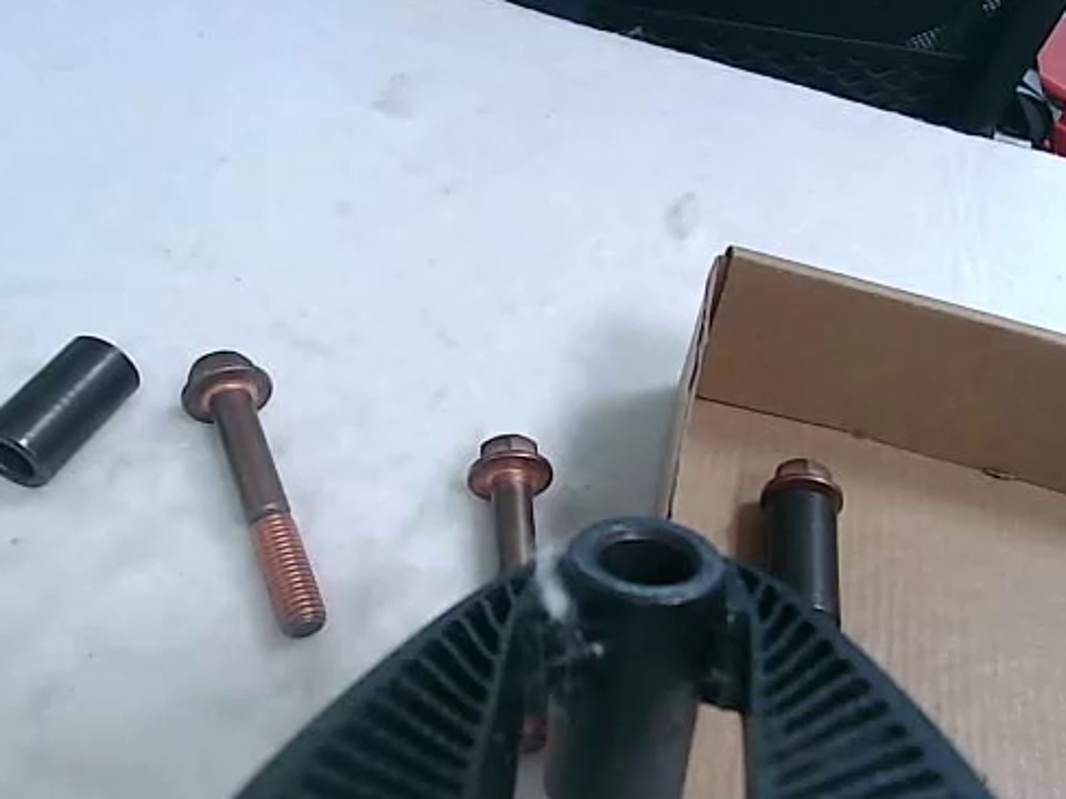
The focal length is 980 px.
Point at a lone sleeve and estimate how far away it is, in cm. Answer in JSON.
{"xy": [55, 411], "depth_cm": 25.3}
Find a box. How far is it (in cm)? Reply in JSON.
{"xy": [979, 378], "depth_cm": 32.1}
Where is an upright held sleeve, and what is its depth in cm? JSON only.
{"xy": [634, 673], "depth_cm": 12.2}
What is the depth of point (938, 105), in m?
0.827
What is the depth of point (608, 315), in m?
0.360
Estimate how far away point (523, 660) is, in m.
0.118
